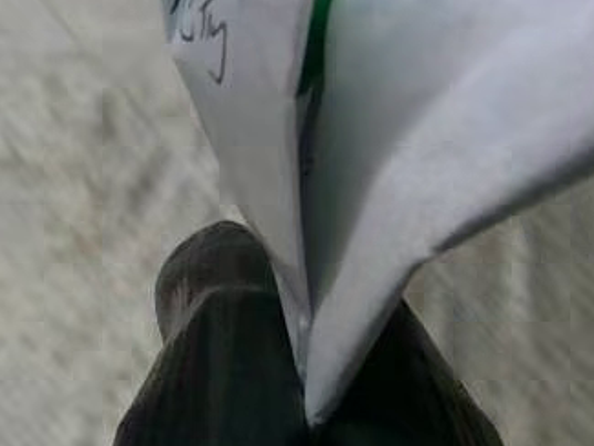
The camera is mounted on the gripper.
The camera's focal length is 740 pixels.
If I'm looking through this camera, how far away is the spot at pixel (445, 386), in cm? Number only.
6.5

If I'm looking through this camera, how far away is the spot at pixel (112, 147), in cm? Number only.
52.6

If I'm looking through this camera, how far away is the spot at pixel (287, 282), in cm? Number only.
6.6

